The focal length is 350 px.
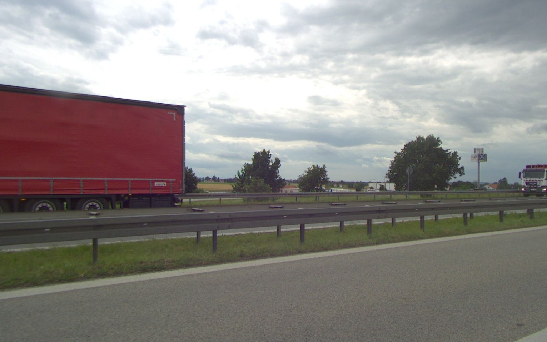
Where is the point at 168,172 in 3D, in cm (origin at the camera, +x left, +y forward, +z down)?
(373, 1242, 4)

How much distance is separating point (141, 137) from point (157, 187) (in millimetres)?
1739

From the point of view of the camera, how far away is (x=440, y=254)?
6.29m

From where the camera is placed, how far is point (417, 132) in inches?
2411

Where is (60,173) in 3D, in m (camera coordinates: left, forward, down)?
(6.53, 10.70, 0.08)

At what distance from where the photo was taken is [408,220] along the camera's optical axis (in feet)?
35.0

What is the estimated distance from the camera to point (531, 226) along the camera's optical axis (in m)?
9.86

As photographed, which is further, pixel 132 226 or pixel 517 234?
pixel 517 234

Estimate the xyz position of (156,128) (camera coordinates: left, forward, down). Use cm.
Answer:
(410, 1223, -143)

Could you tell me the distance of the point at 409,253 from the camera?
20.5 feet

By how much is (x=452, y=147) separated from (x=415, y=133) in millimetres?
6111

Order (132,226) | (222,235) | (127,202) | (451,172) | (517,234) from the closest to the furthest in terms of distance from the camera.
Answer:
(132,226) < (127,202) < (222,235) < (517,234) < (451,172)

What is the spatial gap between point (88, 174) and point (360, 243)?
879 centimetres

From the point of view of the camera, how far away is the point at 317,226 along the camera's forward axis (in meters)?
8.51

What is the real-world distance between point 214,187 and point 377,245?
7719mm

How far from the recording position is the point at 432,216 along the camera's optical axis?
443 inches

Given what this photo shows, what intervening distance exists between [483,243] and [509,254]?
100cm

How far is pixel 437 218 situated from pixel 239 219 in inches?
288

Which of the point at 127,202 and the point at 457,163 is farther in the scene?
the point at 457,163

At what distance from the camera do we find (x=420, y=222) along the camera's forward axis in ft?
31.6

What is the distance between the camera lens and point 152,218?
5.66m

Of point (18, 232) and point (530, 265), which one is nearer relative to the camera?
point (18, 232)

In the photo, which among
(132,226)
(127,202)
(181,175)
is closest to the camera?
(132,226)
